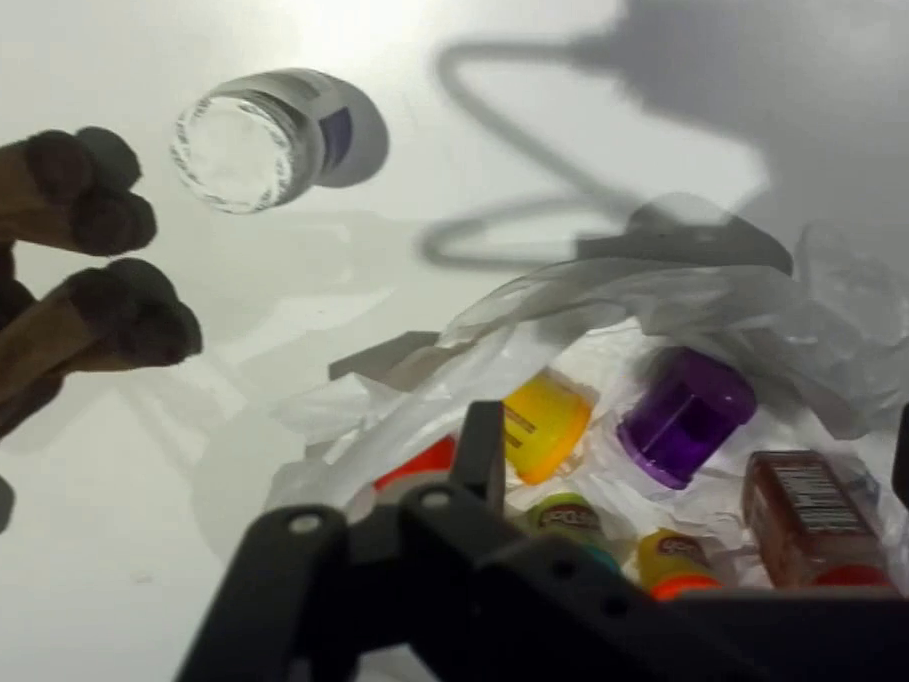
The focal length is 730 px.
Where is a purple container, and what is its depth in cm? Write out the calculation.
Location: (691, 417)
Edges: (633, 461), (726, 365)
Apparent span = √((726 - 633)² + (461 - 365)²) = 134 px
Actual span ≈ 6.4 cm
Depth = focal length · actual span / apparent span = 730 · 6.4 / 134 = 34.9 cm
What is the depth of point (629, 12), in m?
0.309
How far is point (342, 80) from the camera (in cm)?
31.5
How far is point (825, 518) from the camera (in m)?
0.346
